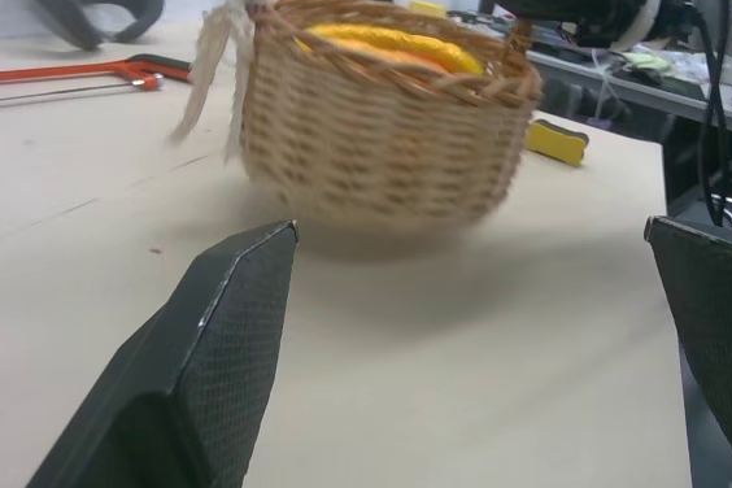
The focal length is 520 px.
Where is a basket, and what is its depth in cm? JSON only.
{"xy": [361, 139], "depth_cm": 27.9}
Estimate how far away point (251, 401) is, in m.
0.074
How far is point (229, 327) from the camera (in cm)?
6.7
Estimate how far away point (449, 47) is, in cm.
41.1
